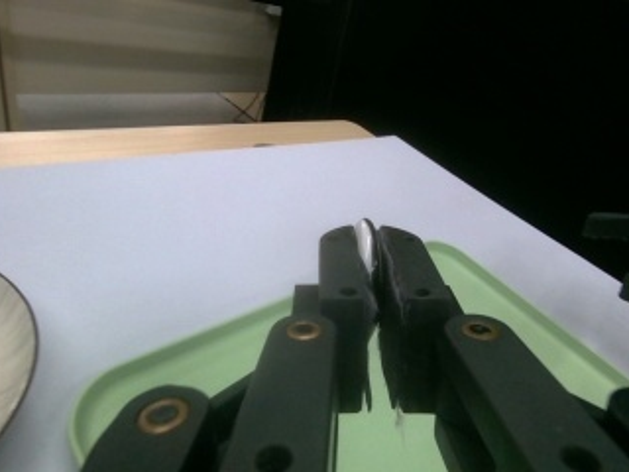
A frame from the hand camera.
How far is point (238,120) from me, looking through this camera? ~2069 mm.
For this image, determine the depth of point (378,63). ~1440 mm.
Please tell me the depth of point (81,38) as seen from the camera. ~1307 mm.
I want the depth gap: how far behind point (228,358) is point (358,189)? ~247 mm.
Give the depth of point (319,354) relative to the camera. ~65 mm.
Camera distance of point (453,378)? ~67 mm.
